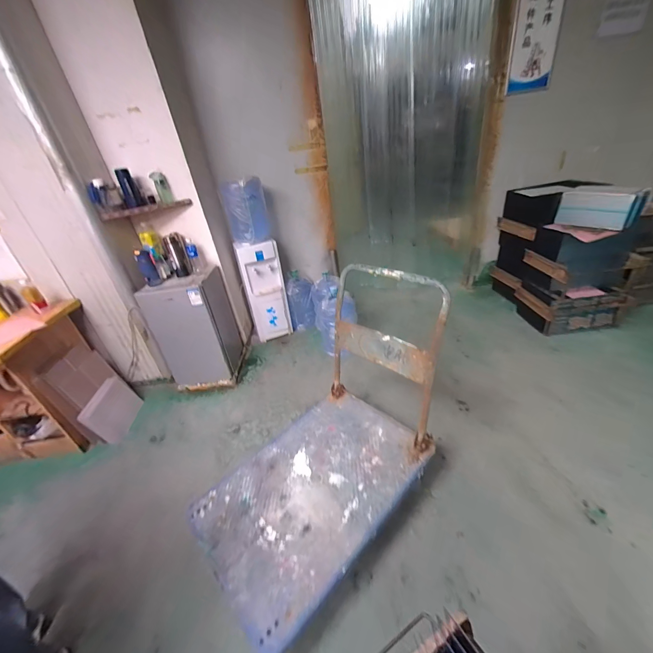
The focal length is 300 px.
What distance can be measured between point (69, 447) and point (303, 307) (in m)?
1.473

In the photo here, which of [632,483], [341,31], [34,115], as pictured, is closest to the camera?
[632,483]

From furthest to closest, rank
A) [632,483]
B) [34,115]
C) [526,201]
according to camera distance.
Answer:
[526,201] → [34,115] → [632,483]

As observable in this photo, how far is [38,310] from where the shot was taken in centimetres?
128.3

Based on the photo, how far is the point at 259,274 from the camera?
194.8 cm

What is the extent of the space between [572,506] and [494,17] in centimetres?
244.0

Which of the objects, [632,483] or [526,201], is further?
[526,201]

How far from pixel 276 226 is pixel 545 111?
1926 mm

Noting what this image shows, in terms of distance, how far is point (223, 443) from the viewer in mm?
1505

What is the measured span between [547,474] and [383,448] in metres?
0.661

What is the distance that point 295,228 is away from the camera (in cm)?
215.4

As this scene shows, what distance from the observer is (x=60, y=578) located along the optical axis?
1017 mm

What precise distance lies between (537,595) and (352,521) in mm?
569

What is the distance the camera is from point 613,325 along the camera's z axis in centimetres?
182.4

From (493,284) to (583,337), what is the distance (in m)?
0.651

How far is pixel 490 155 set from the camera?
2.043 metres

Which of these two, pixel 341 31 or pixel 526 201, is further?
pixel 526 201

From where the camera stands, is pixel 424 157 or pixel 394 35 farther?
pixel 424 157

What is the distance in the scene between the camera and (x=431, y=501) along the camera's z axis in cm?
114.2

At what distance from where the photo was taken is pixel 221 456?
4.790 feet

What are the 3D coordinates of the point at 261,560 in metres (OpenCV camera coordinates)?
(-0.202, 0.726, 0.928)

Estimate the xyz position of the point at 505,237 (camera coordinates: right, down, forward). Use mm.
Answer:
(1276, -633, 2135)

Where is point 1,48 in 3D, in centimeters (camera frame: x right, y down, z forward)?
(-131.8, -112.8, 121.3)
